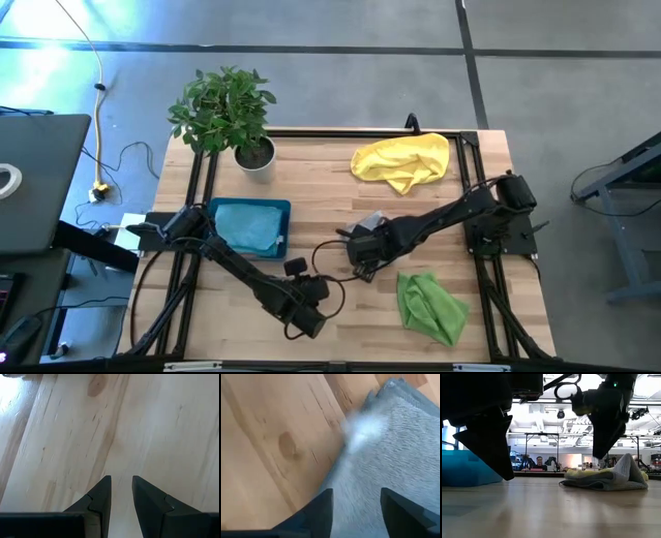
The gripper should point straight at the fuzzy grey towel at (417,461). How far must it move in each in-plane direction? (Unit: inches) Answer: right by 2.5 inches / up by 0.1 inches
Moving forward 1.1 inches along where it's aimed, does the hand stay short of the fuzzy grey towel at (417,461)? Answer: yes
